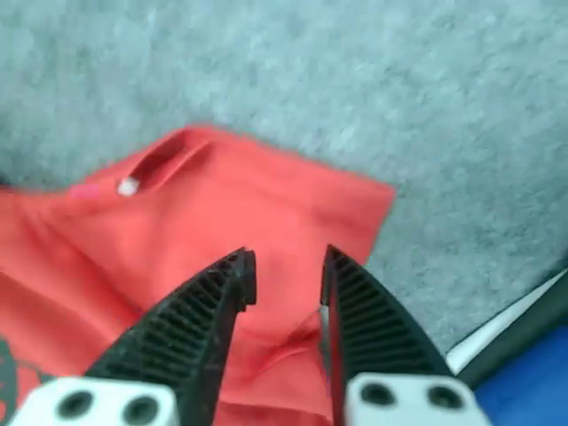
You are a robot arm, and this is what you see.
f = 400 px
> The spot at [345, 382] is how far from the spot at [369, 260]?
[1] 2 cm
[2] 9 cm
[3] 18 cm
[4] 4 cm
2
> The spot at [409, 124] is how far from the spot at [52, 343]?
[1] 16 cm
[2] 10 cm
1
> The spot at [44, 303] is how far from the spot at [168, 31]?
[1] 43 cm
[2] 22 cm
[3] 11 cm
3
> At what distance from the camera does the spot at [409, 124] appear?
[1] 5 cm
[2] 3 cm
[3] 14 cm
[4] 9 cm
3
> 30 cm — is the spot at [369, 260] closer than that to the camera?
[1] Yes
[2] No
1
> The spot at [44, 303] — depth?
[1] 8 cm
[2] 16 cm
2
> Compute the depth of the spot at [52, 343] in camera coordinates.
[1] 5 cm
[2] 3 cm
[3] 16 cm
[4] 9 cm
3
